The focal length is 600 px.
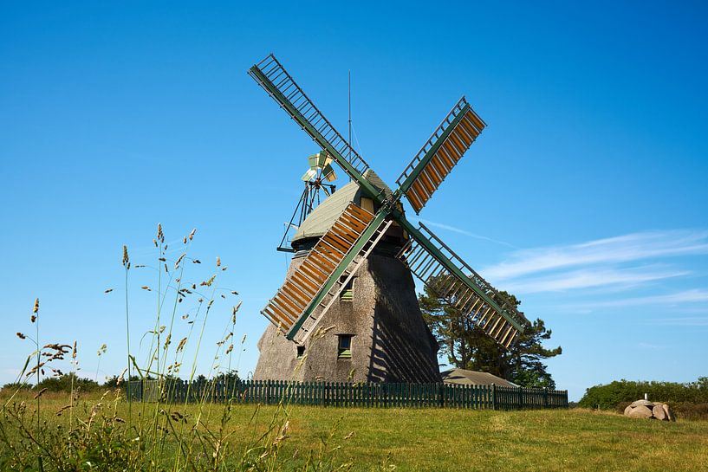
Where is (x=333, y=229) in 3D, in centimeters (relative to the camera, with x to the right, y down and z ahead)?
(-62, -21, 1786)

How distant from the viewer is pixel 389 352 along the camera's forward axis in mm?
19234

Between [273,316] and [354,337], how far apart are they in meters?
3.25

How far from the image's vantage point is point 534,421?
628 inches

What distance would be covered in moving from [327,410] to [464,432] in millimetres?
4623

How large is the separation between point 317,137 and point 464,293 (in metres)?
6.93

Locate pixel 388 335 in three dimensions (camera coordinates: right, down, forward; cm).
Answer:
(110, 317, 1920)

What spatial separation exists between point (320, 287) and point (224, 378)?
13.0m

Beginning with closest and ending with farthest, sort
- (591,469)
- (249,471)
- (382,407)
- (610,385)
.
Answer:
1. (249,471)
2. (591,469)
3. (382,407)
4. (610,385)

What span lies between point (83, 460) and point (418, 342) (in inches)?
668

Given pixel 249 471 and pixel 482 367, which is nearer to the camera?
pixel 249 471

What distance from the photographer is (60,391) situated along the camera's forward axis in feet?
71.3

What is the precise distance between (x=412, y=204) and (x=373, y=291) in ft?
10.1

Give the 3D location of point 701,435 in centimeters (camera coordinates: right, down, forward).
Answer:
(856, 491, 1485)

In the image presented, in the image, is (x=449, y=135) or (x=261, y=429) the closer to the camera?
(x=261, y=429)

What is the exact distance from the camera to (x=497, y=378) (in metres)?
28.9

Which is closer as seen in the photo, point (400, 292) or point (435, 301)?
point (400, 292)

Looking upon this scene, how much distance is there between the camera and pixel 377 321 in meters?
19.2

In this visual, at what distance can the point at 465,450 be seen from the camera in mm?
11117

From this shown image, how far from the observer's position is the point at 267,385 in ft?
61.3

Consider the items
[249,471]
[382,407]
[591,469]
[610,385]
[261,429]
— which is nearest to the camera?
[249,471]

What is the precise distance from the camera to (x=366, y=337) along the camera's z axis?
19.0 metres

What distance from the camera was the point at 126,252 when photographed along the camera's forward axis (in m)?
3.33
